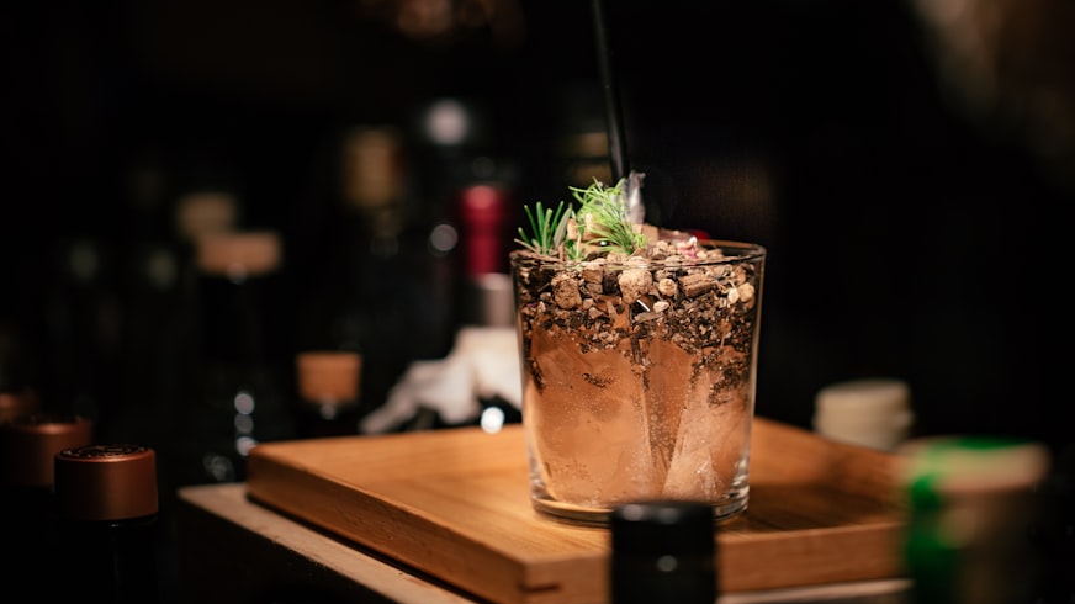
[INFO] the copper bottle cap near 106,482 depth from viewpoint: 755 millimeters.
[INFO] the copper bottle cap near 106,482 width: 33 millimeters.
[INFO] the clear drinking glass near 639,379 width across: 80 millimeters.
